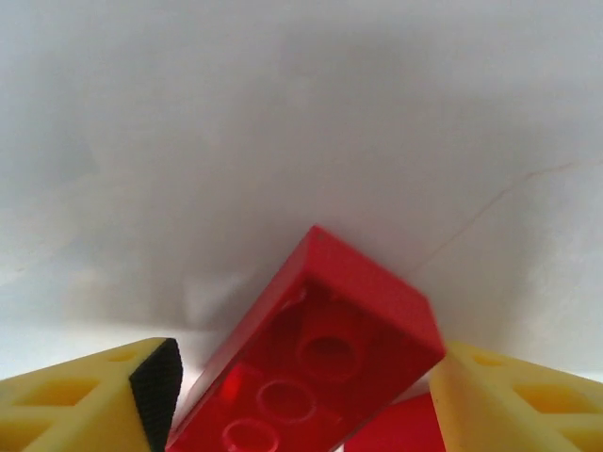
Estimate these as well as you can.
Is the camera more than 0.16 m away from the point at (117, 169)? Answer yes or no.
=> no
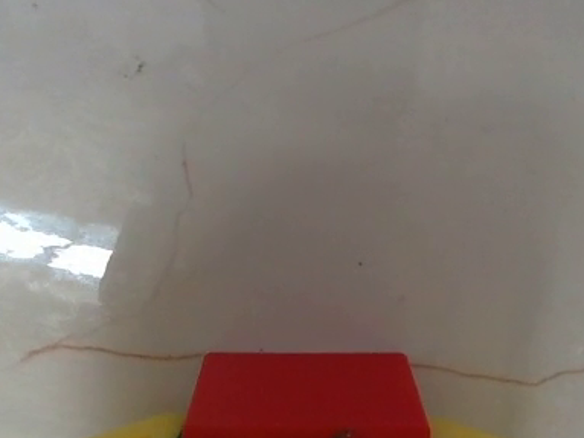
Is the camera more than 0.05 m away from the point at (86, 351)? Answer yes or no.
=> yes
